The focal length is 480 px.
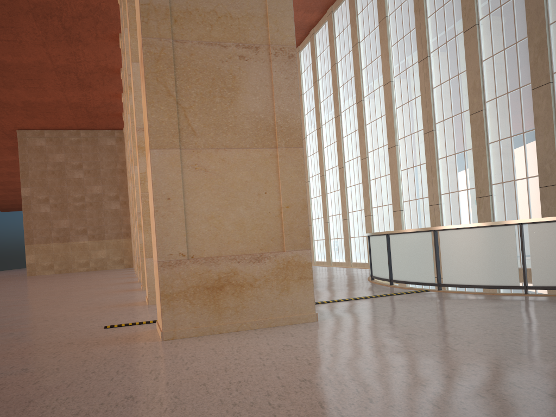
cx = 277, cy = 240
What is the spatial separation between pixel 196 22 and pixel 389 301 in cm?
759

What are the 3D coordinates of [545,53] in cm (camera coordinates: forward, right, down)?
(1651, 919, -641)

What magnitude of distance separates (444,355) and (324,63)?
31.4m

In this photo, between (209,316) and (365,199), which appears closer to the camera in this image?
(209,316)

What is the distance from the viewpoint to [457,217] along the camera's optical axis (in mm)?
21686

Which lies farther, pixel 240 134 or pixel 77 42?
pixel 77 42

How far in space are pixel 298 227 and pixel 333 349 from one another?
318 cm

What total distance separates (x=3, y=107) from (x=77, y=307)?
41463 millimetres

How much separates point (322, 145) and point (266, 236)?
27.0 meters

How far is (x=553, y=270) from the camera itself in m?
10.8

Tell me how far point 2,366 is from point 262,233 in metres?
4.94

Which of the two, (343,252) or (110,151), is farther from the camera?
(110,151)

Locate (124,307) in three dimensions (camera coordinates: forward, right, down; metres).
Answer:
(14.90, -4.77, 2.10)

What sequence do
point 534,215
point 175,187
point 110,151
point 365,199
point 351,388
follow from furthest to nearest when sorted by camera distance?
point 110,151, point 365,199, point 534,215, point 175,187, point 351,388

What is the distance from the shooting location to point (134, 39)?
1520 centimetres

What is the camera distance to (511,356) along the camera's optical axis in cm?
599

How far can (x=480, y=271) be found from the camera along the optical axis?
1205 centimetres

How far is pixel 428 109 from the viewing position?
22967mm

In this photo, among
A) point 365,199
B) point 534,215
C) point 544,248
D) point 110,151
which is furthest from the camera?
point 110,151

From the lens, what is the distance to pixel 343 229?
32748 mm

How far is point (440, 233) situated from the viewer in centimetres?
1303

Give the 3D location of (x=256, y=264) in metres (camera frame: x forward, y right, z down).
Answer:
(9.35, -0.43, 0.48)

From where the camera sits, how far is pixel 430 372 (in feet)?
18.2
